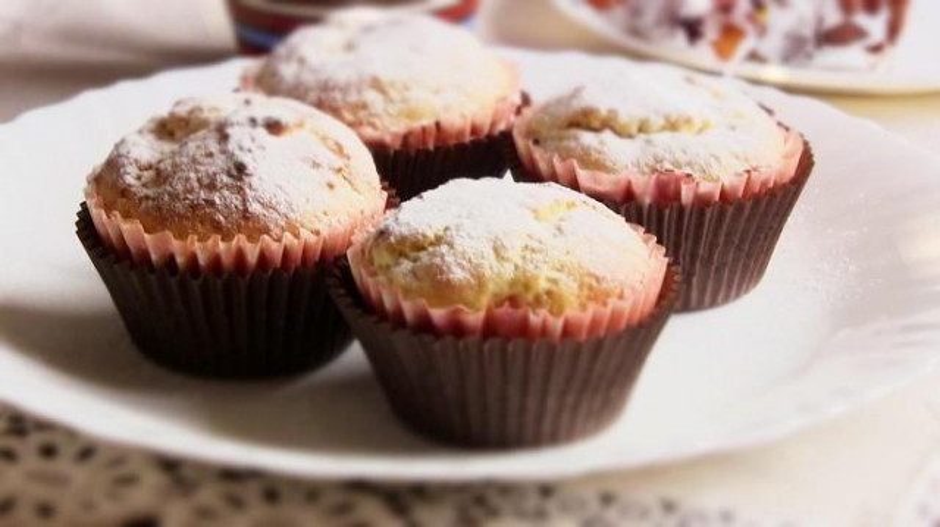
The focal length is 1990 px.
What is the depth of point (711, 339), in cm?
47.8
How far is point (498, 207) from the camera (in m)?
0.436
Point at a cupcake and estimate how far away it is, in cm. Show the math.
Pixel: (504, 311)
Endpoints: (337, 303), (666, 317)
Span in the image = √((666 − 337)² + (317 − 303)²) = 329 px
True span ≈ 7.0 cm
Depth = focal length × true span / span in the image = 1990 × 7.0 / 329 = 42.3 cm
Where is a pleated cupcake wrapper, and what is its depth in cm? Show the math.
Pixel: (503, 375)
Endpoints: (373, 369), (635, 380)
Span in the image = √((635 − 373)² + (380 − 369)²) = 262 px
True span ≈ 5.5 cm
Depth = focal length × true span / span in the image = 1990 × 5.5 / 262 = 41.8 cm
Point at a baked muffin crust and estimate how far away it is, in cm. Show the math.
Pixel: (510, 247)
Endpoints: (363, 244), (663, 259)
Span in the image = √((663 − 363)² + (259 − 244)²) = 300 px
True span ≈ 6.4 cm
Depth = focal length × true span / span in the image = 1990 × 6.4 / 300 = 42.5 cm
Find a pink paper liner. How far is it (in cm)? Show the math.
Pixel: (514, 316)
Endpoints: (370, 307), (652, 307)
Span in the image = 652 − 370 = 282 px
True span ≈ 5.9 cm
Depth = focal length × true span / span in the image = 1990 × 5.9 / 282 = 41.6 cm
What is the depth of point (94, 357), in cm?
46.2
